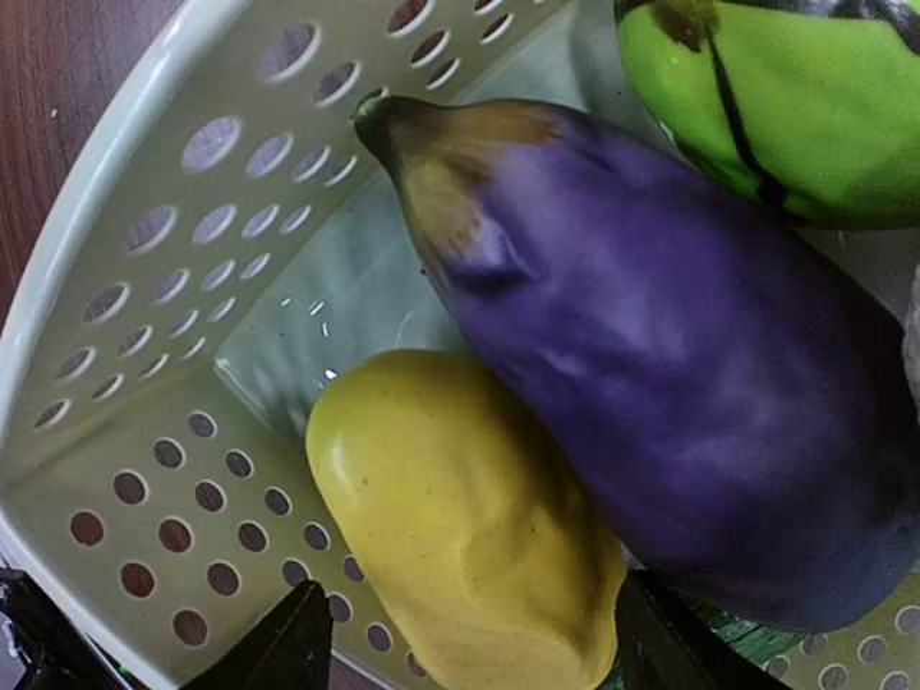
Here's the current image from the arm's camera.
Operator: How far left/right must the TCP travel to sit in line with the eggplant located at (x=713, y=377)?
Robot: Estimate: 0.032 m to the right.
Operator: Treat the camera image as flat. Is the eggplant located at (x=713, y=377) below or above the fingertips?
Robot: The eggplant located at (x=713, y=377) appears above the fingertips in the camera image.
